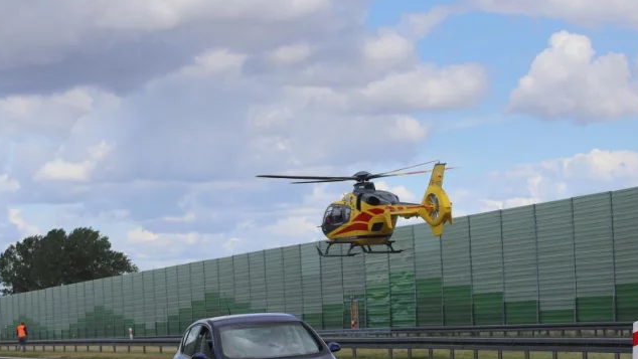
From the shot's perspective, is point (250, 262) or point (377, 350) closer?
point (377, 350)

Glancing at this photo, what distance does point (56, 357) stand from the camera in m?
58.4

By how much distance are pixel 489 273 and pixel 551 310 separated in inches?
150

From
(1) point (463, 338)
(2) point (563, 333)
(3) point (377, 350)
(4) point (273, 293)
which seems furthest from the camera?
(4) point (273, 293)

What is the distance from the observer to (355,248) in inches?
2136

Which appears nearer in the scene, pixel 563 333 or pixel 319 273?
pixel 563 333

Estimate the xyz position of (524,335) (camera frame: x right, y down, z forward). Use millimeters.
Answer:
(6090, 4617, 41708)

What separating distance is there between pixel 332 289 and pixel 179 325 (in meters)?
16.4

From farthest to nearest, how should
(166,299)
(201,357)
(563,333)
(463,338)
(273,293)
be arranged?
(166,299) → (273,293) → (563,333) → (463,338) → (201,357)

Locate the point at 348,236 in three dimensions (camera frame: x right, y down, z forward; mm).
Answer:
(1043, 2016, 49682)

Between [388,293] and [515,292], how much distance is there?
870cm

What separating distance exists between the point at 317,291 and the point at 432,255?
8.94 meters

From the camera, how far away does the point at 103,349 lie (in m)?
75.2

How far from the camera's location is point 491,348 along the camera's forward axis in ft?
107

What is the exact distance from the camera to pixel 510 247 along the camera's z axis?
43629mm

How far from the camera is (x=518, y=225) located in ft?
143

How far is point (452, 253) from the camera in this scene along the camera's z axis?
1850 inches

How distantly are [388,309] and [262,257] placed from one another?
12186 millimetres

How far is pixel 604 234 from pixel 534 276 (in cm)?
334

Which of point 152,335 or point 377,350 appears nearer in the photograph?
point 377,350

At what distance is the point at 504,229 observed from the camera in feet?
145

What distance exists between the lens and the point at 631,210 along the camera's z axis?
3862 centimetres

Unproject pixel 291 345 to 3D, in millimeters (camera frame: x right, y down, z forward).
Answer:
(-351, 2106, 17934)
